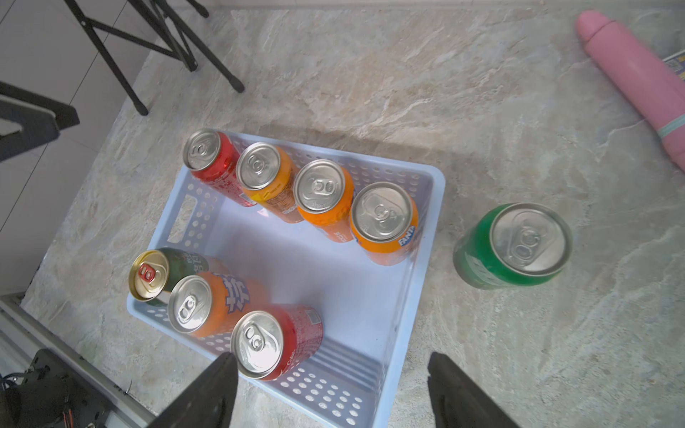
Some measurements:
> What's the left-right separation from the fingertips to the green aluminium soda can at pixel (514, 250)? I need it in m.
right 0.142
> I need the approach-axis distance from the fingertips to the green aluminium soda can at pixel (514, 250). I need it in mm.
99
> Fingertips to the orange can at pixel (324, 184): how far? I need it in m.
0.172
